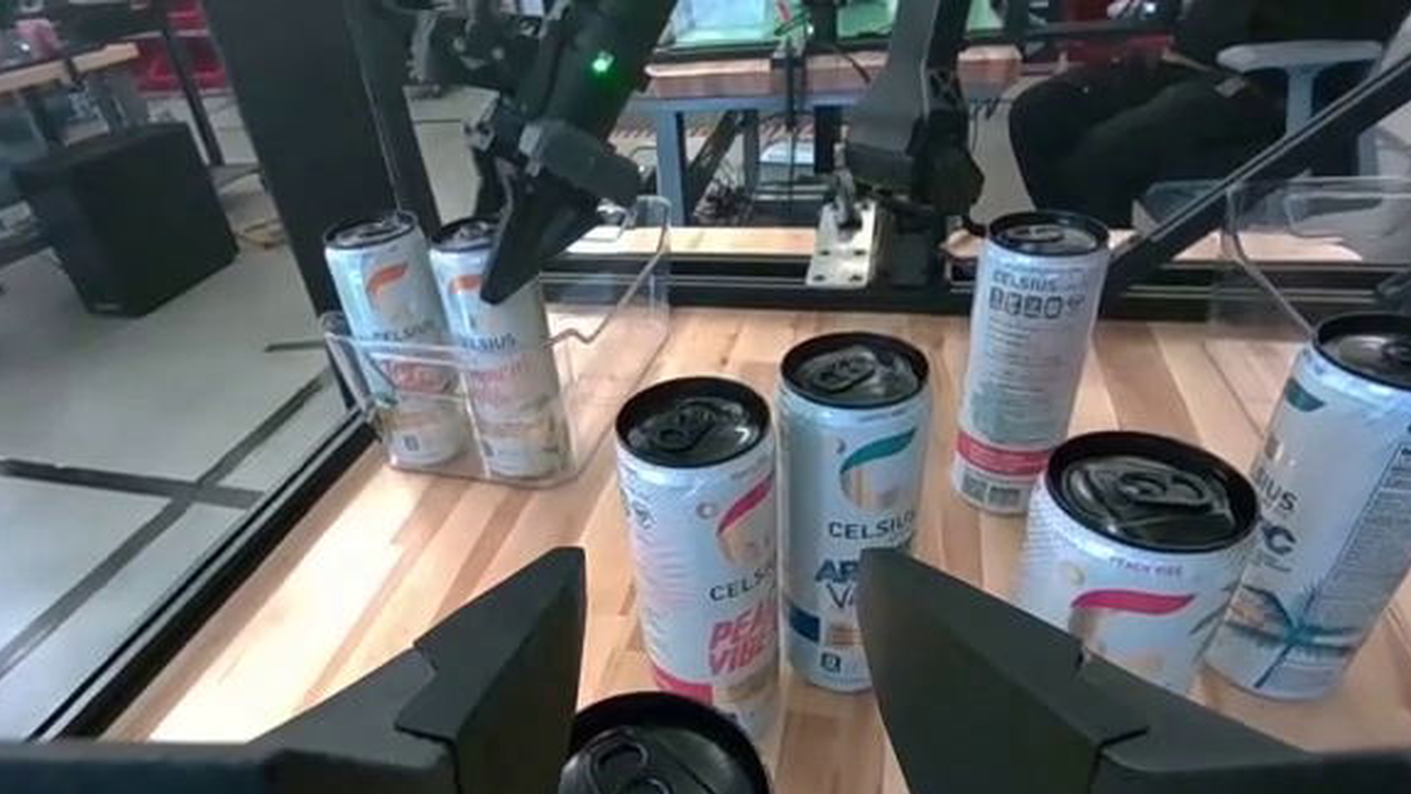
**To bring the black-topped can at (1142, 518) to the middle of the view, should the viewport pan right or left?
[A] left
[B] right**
B

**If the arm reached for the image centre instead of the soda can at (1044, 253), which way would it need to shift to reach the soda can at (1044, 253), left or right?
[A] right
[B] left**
A

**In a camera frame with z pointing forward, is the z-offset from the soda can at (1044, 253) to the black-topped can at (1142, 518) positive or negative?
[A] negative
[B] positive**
A

